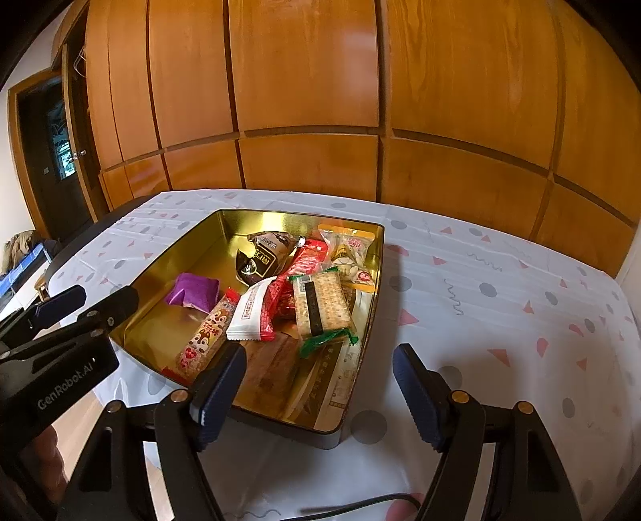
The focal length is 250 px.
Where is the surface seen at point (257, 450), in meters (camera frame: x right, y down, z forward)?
(-0.050, 0.140, 0.162)

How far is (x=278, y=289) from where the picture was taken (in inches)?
10.06

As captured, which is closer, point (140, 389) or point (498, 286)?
point (140, 389)

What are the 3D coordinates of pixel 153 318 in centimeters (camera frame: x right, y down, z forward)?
(-21.3, 5.1, 26.3)

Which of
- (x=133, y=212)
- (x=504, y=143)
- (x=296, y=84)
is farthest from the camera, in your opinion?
(x=133, y=212)

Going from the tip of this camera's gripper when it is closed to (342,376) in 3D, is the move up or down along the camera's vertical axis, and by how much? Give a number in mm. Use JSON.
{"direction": "down", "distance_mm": 47}

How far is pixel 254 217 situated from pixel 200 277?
14.7cm

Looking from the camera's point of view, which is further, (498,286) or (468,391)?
(498,286)

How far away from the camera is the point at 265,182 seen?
0.615 meters

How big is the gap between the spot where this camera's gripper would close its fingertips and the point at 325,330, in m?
0.072

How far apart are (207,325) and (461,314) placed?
28.8 cm

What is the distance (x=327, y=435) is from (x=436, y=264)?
11.61 inches

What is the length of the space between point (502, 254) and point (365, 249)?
274mm

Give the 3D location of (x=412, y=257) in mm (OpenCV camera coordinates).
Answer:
(141, -34, 353)

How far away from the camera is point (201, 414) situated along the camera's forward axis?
6.2 centimetres

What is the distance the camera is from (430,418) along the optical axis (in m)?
0.066

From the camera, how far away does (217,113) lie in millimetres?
522

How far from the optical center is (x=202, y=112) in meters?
0.529

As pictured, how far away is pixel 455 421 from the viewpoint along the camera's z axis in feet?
0.197

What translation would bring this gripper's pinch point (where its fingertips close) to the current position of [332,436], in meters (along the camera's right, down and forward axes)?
(0.008, 0.063, 0.004)

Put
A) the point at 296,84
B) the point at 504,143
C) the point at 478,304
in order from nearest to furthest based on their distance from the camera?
the point at 478,304
the point at 504,143
the point at 296,84

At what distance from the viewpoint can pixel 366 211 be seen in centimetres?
46.4

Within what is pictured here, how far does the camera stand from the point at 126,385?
19.6cm

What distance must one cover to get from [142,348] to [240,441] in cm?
16.6

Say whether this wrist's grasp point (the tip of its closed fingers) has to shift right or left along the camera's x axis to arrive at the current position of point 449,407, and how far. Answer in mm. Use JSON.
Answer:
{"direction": "right", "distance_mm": 42}

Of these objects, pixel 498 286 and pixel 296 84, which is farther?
pixel 296 84

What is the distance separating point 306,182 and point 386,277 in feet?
1.195
